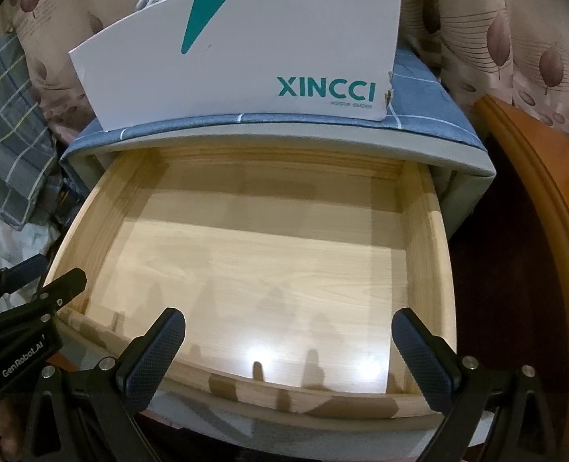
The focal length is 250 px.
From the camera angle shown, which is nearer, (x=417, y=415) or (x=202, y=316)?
(x=417, y=415)

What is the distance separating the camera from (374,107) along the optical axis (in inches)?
6.32

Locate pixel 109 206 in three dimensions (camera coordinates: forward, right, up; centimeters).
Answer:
(28.4, -24.6, 3.7)

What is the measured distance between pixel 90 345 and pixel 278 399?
173mm

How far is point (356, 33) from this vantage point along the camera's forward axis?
0.379ft

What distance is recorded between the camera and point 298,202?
0.311 meters

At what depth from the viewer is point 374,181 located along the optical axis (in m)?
0.323

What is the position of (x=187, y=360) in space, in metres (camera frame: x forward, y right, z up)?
(0.211, -0.099, -0.129)

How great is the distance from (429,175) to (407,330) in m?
0.206

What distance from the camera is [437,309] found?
0.534ft

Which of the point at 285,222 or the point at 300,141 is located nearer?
the point at 300,141

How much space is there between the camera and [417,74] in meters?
0.248

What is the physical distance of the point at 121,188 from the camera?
305 mm

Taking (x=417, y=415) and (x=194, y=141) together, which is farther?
(x=194, y=141)

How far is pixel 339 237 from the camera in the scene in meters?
0.281

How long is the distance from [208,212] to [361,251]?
0.197 meters

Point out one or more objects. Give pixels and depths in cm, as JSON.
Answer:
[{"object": "white shoe box", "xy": [249, 58], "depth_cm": 14.4}, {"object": "pale wooden drawer", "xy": [426, 227], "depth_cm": 21.2}]

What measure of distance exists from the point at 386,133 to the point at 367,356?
19.8cm
